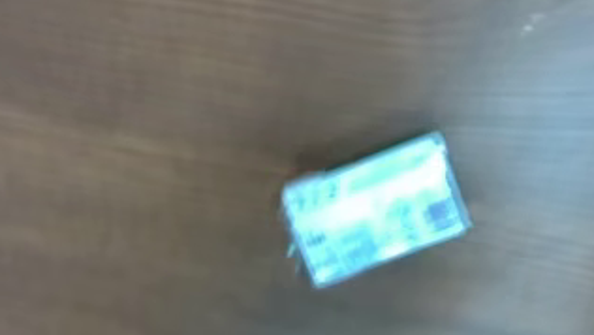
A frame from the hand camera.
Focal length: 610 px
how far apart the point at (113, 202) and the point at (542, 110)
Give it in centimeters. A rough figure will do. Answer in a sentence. The segment joining the point at (113, 202) and the point at (542, 110) has a length of 25 centimeters.
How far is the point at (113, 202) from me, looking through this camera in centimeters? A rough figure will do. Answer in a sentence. The distance between the lens and the point at (113, 202) is 37 centimeters.
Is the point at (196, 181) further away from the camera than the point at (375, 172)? Yes.
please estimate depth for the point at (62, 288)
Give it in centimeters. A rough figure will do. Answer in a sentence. In this image, the depth of the point at (62, 288) is roughly 38 centimeters.
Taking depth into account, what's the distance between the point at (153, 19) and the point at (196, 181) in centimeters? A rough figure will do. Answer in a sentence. The segment joining the point at (153, 19) and the point at (196, 181) has a length of 9 centimeters.
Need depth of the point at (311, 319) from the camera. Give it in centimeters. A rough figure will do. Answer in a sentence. As far as I can tell, the point at (311, 319) is 35 centimeters from the camera.
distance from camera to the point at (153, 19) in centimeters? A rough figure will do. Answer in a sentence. Seen from the camera, the point at (153, 19) lies at a depth of 36 centimeters.
